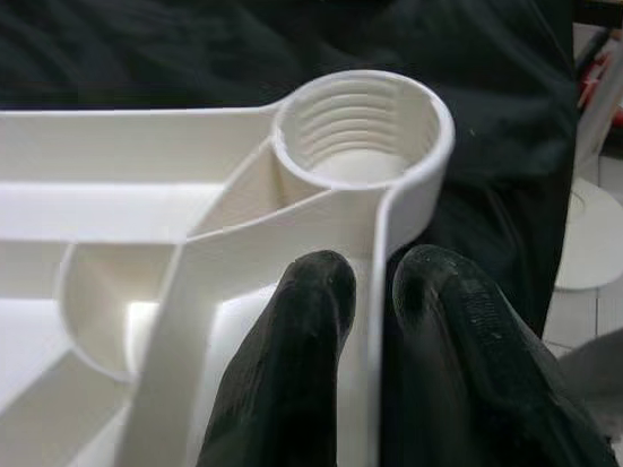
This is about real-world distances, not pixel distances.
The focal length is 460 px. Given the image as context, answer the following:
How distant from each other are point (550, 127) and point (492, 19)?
86mm

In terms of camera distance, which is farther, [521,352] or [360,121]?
[360,121]

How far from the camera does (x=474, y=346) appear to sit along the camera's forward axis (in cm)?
6.2

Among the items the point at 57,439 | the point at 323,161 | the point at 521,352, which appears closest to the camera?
the point at 521,352

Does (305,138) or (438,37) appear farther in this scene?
(438,37)

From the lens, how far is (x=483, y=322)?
65 mm

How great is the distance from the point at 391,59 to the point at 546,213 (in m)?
0.121

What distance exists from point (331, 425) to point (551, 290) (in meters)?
0.135

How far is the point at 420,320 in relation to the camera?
0.270 feet

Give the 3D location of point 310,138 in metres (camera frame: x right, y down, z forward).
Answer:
(0.000, -0.034, 0.165)

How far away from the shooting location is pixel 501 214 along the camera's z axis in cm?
18.0

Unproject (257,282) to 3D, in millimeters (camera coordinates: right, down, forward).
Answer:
(-17, 15, 147)

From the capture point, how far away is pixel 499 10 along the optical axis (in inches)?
10.28

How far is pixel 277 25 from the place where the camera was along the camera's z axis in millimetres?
269

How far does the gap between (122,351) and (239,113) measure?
87 millimetres

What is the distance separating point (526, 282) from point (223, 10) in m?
0.230

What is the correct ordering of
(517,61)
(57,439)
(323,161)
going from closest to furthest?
(57,439) < (323,161) < (517,61)

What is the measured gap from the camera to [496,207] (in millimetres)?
182

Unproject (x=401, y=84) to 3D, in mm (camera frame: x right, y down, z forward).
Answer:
(31, -51, 157)

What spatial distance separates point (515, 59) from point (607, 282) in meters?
0.839

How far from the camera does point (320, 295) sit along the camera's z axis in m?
0.079

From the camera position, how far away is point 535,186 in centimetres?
19.1

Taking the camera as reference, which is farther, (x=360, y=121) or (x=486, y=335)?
(x=360, y=121)
